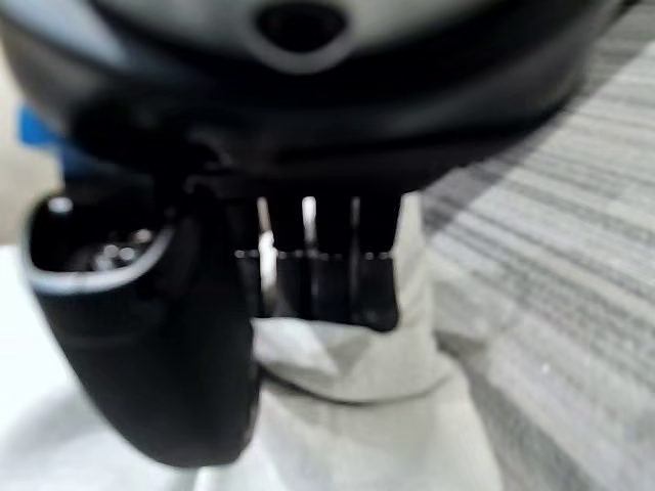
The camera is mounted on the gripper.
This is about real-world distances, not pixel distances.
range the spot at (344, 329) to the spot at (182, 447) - 2.5 inches
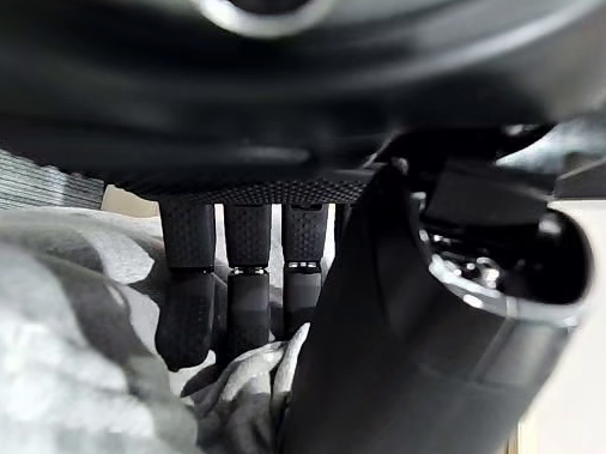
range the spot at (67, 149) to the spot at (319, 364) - 2.5 inches
